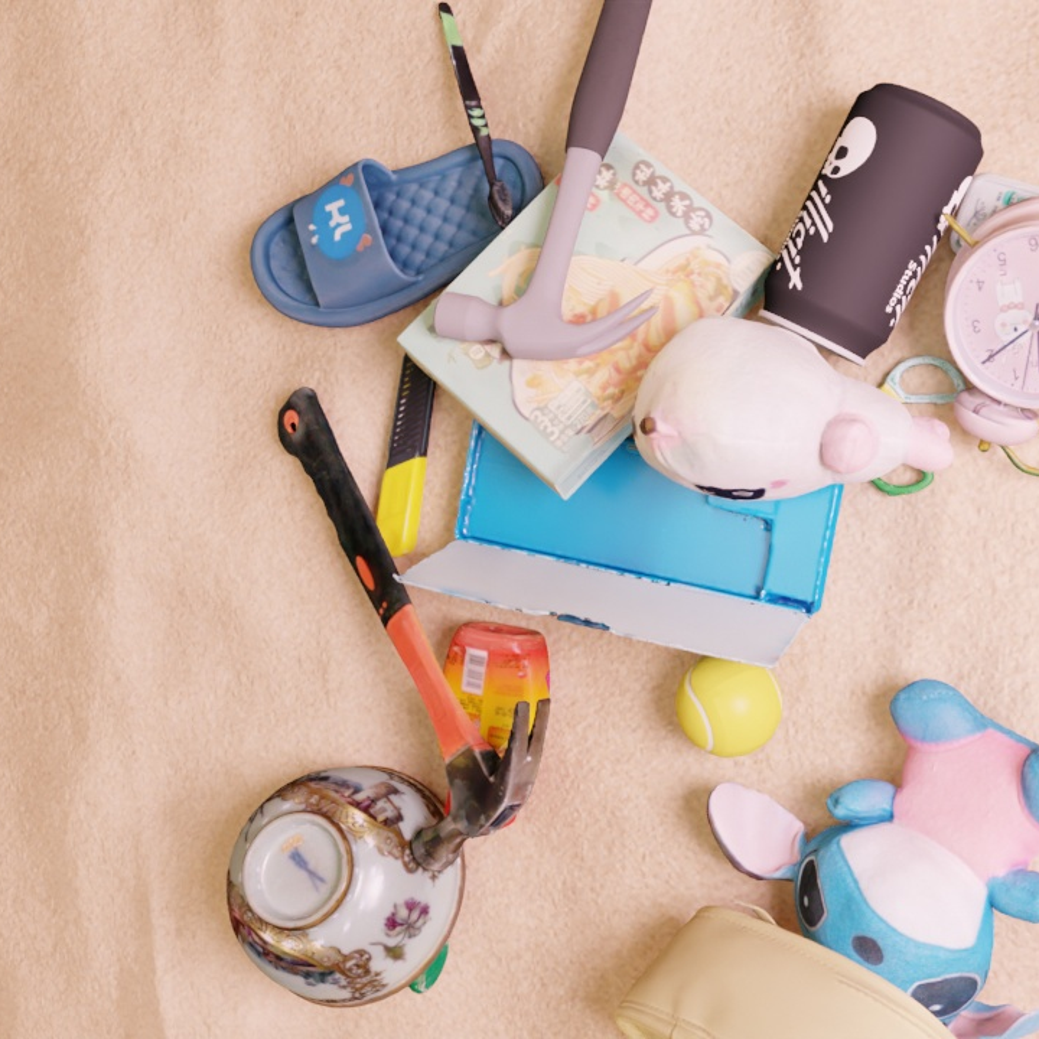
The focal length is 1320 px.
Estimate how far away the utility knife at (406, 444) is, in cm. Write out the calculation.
Opposite edges: (415, 363), (393, 556)
True span parallel to the image plane ≈ 13.3 cm
Span in the image = √((415 - 393)² + (556 - 363)²) = 194 px
Distance from the camera = focal length · true span / span in the image = 1320 · 13.3 / 194 = 90.5 cm
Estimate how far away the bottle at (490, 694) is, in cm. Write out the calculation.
Opposite edges: (497, 622), (497, 751)
True span parallel to the image plane ≈ 8.5 cm
Span in the image = 751 - 622 = 129 px
Distance from the camera = focal length · true span / span in the image = 1320 · 8.5 / 129 = 87.0 cm
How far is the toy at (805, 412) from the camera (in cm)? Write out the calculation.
Opposite edges: (640, 385), (951, 462)
True span parallel to the image plane ≈ 18.1 cm
Span in the image = √((951 - 640)² + (462 - 385)²) = 320 px
Distance from the camera = focal length · true span / span in the image = 1320 · 18.1 / 320 = 74.7 cm
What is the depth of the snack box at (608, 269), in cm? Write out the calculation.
Opposite edges: (694, 189), (477, 421)
True span parallel to the image plane ≈ 19.6 cm
Span in the image = √((694 - 477)² + (421 - 189)²) = 318 px
Distance from the camera = focal length · true span / span in the image = 1320 · 19.6 / 318 = 81.4 cm
